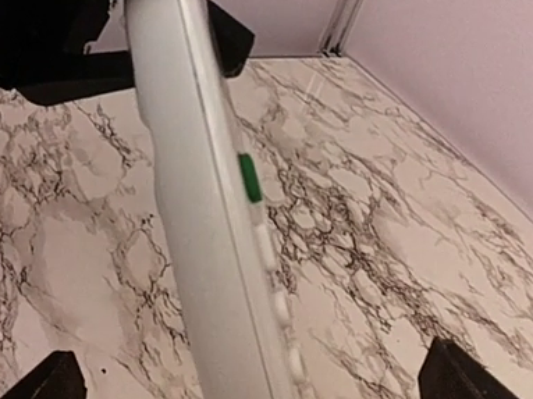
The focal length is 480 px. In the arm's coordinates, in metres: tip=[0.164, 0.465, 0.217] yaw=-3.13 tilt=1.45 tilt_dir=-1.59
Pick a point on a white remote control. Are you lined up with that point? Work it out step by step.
White remote control: at (252, 377)
Going straight down, the gripper lands at: (254, 373)
Gap right in the picture ≈ -0.005 m
Gap up in the picture ≈ -0.009 m
Picture right, in the arm's axes = (cos(yaw), sin(yaw)) = (cos(-3.13), sin(-3.13)) = (-1.000, -0.012)
Picture up, in the arm's axes = (-sin(yaw), cos(yaw)) = (0.012, -1.000)
Move = gap right × picture right + gap up × picture up = -0.005 × (-1.000, -0.012) + (-0.009) × (0.012, -1.000) = (0.005, 0.009) m
Goal = tip + move = (0.164, 0.465) + (0.005, 0.009) = (0.169, 0.474) m
Length of the move = √(0.005² + 0.009²) = 0.010 m
Lined up (within 0.02 m)? 0.010 < 0.02, so yes
